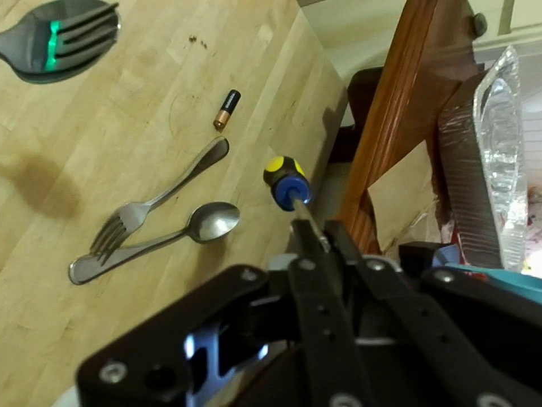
(1) What is the depth value of the point at (396, 377)?
[A] 0.044 meters
[B] 0.087 meters
Solution: [B]
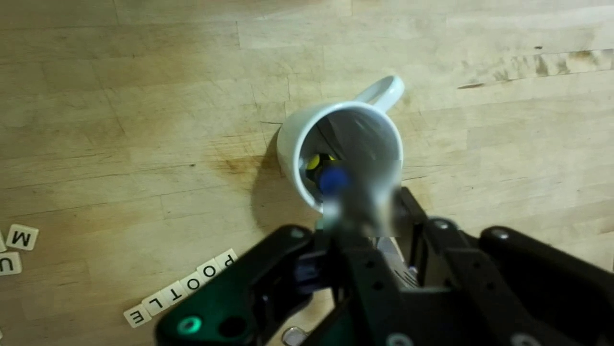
(2) What is the depth value of the point at (331, 65)?
[A] 1.237 meters
[B] 0.325 meters
[C] 0.634 meters
Solution: [B]
